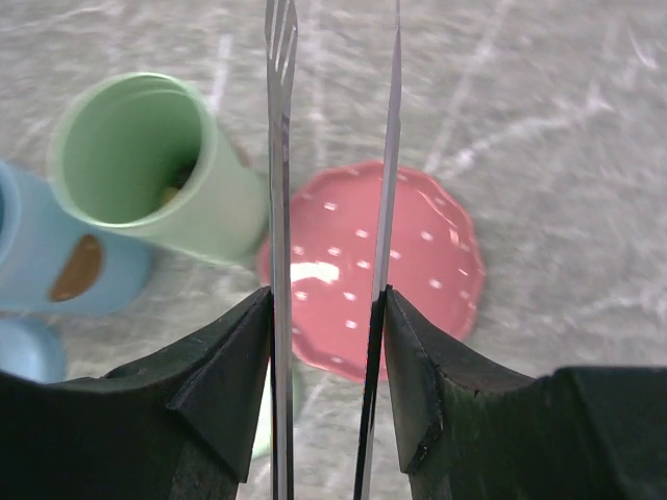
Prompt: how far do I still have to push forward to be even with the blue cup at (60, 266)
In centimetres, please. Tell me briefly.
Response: Looks like 9.5 centimetres.

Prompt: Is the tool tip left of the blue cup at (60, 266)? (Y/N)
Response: N

